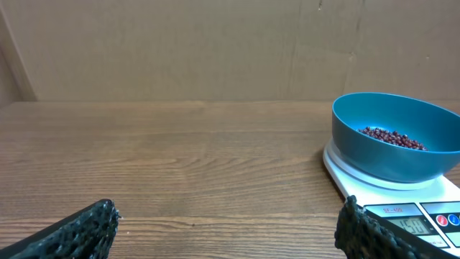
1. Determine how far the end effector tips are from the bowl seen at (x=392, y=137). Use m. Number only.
0.375
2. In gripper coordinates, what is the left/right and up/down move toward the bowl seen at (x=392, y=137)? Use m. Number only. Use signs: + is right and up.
[0.256, -0.100]
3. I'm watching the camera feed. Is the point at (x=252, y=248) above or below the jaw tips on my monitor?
below
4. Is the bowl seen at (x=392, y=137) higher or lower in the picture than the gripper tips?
higher
